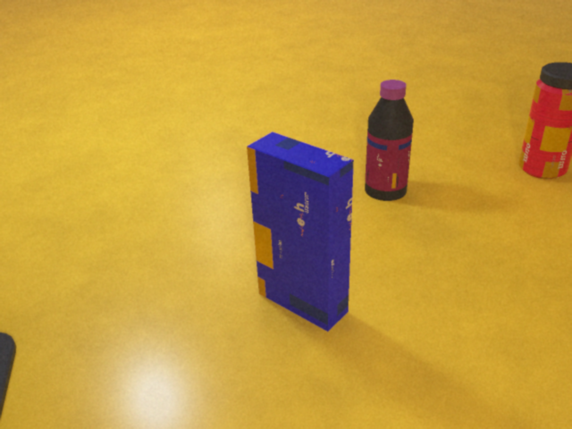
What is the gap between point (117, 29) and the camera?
1.398 meters

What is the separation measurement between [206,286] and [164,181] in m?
0.233

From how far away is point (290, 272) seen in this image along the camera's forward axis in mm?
544

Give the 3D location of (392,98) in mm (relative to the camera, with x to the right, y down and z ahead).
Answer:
(124, -134, 668)

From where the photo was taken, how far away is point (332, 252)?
501mm

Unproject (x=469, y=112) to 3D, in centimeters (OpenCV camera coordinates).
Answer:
(30.1, -16.8, 94.2)

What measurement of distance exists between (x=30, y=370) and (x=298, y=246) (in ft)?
0.886

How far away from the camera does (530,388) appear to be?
1.606ft

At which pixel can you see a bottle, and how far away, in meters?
(389, 144), 0.688 meters

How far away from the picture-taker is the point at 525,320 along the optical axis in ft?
1.820

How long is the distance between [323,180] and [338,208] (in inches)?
1.41

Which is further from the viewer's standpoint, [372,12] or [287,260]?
[372,12]

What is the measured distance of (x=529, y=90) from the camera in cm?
100.5

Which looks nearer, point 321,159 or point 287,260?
point 321,159

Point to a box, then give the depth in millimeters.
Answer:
(302, 226), 502 millimeters

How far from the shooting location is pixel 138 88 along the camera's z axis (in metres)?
1.080

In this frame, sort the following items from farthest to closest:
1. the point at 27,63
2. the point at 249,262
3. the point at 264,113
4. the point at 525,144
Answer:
the point at 27,63
the point at 264,113
the point at 525,144
the point at 249,262

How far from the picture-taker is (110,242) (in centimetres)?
68.2

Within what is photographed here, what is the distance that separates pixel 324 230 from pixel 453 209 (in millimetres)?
288
